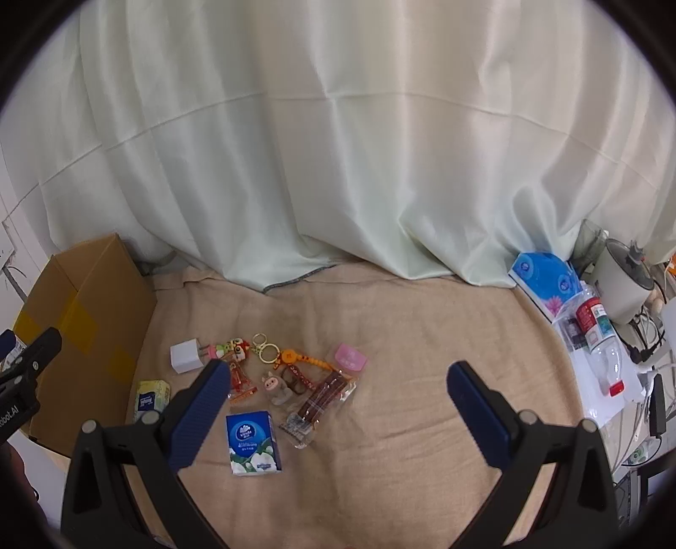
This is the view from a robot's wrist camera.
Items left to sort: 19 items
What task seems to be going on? Two robot arms seem to be getting ready to pick up or sort small items.
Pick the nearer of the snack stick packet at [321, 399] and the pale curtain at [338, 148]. pale curtain
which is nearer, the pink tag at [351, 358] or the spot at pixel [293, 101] spot at pixel [293, 101]
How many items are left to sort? 19 items
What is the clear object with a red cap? It is a plastic drink bottle.
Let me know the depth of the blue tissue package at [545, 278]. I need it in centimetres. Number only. 33.2
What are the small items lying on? A tan cloth
